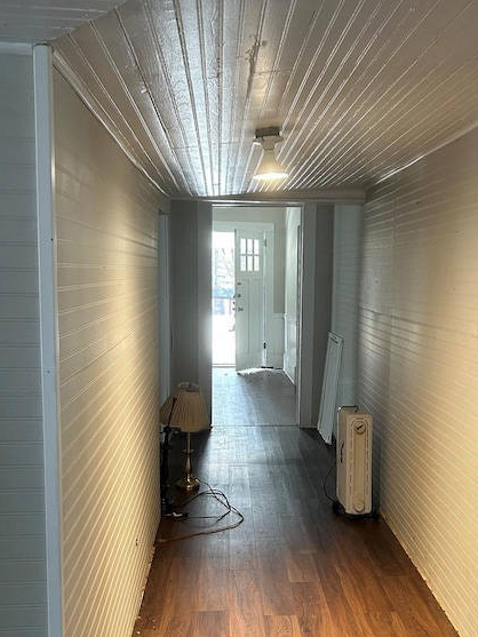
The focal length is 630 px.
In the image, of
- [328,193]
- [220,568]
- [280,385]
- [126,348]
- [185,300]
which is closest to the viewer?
[126,348]

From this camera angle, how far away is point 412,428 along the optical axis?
3.55m

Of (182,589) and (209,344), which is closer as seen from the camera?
(182,589)

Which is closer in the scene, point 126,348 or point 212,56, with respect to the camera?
point 212,56

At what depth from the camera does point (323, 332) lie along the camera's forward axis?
630 cm

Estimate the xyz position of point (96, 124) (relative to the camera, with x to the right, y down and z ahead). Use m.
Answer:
(-0.47, -0.64, 2.18)

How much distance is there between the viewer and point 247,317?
9.77 m

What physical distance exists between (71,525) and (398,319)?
8.77ft

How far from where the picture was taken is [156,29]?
1504 millimetres

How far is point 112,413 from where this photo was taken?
7.96 feet

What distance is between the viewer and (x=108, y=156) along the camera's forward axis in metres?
2.41

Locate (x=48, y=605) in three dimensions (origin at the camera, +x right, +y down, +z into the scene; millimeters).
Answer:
(-476, 720, 1579)

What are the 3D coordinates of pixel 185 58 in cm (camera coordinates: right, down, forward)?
(-14, -67, 172)

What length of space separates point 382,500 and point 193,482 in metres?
1.39

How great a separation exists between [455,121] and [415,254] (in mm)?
1051

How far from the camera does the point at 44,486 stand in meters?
1.57

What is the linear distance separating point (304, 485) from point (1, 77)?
3806mm

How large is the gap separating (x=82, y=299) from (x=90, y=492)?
0.61 metres

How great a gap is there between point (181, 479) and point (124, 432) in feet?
7.24

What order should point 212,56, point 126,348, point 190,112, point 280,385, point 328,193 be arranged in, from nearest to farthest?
point 212,56 < point 190,112 < point 126,348 < point 328,193 < point 280,385

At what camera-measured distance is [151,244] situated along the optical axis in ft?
12.6

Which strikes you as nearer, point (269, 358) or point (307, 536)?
point (307, 536)

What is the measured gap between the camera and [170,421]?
4687 millimetres
